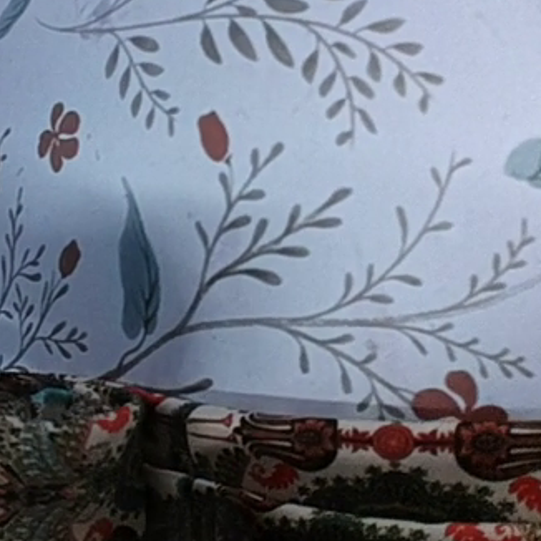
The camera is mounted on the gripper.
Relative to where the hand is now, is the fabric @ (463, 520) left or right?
right

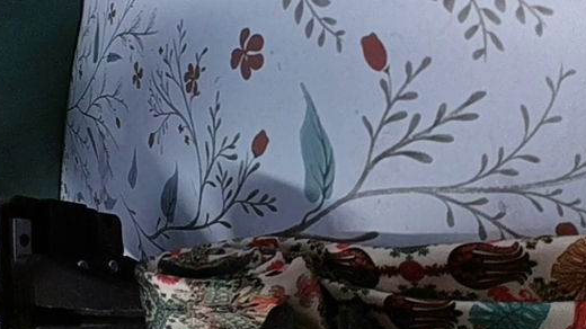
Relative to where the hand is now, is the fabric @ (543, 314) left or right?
right

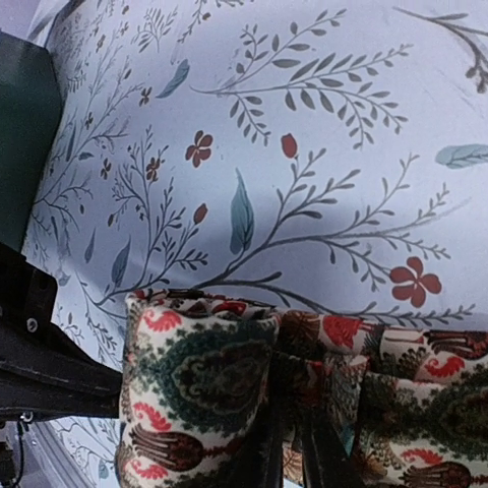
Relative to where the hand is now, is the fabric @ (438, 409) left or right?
right

